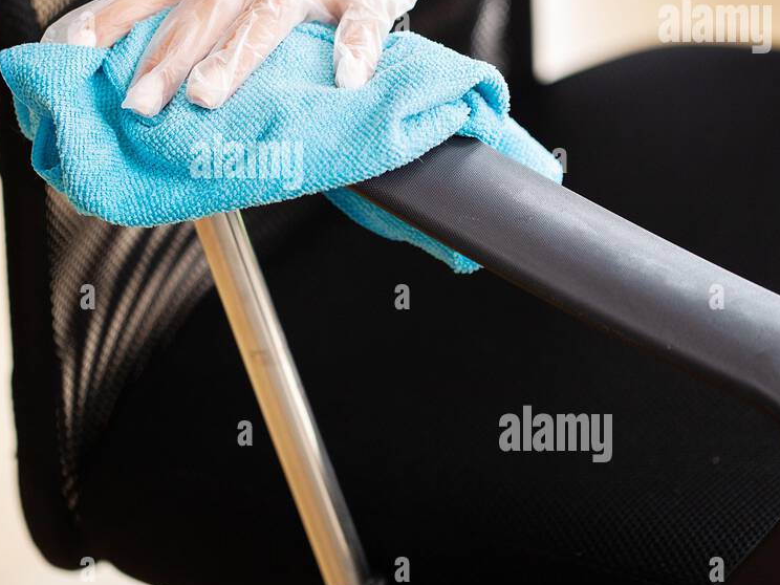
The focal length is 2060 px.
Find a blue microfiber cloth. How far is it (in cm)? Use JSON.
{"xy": [258, 131], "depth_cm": 87.3}
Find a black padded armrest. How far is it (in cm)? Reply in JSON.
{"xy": [664, 326], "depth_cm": 78.9}
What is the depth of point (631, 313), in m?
0.79
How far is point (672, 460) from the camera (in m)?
0.97
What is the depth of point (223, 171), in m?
0.86
